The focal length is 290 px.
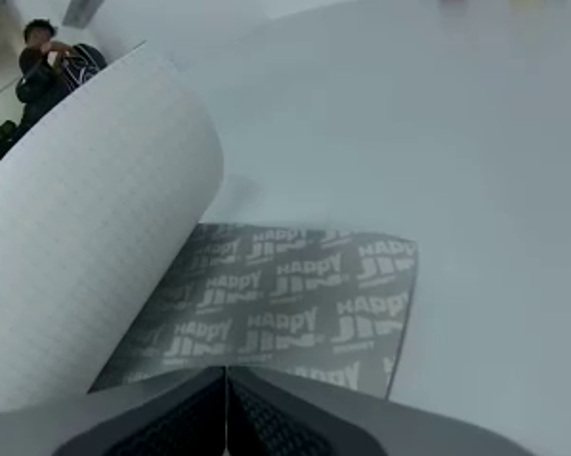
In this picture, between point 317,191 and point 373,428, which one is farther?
point 317,191

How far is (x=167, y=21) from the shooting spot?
130.7cm

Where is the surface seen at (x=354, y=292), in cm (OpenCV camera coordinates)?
(3.4, 3.1, 14.0)

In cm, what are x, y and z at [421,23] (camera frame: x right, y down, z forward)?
(23.2, -32.6, 40.7)

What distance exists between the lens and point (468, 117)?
8.12 inches

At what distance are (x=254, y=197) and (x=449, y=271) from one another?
0.463 feet

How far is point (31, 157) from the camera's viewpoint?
0.083m

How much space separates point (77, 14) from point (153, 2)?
121.2 cm

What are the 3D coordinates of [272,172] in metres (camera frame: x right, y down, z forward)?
(-0.010, -0.046, 0.237)

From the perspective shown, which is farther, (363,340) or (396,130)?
(396,130)

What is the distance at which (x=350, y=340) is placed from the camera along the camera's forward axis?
125 millimetres

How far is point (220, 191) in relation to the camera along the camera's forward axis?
24.3 cm

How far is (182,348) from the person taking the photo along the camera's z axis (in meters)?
0.144

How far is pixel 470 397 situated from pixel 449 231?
0.082m

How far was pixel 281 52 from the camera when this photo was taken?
20.90 inches

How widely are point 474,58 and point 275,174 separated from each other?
263mm

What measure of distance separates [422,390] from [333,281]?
65 millimetres

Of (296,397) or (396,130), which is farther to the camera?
(396,130)

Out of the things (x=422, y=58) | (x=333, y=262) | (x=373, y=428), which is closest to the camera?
(x=373, y=428)

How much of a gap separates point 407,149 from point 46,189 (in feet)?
0.711

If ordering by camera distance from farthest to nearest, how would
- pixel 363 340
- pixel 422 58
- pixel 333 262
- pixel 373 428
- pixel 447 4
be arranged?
pixel 447 4 > pixel 422 58 > pixel 333 262 > pixel 363 340 > pixel 373 428

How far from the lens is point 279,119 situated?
0.997 feet

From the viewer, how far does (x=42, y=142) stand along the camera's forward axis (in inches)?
3.37
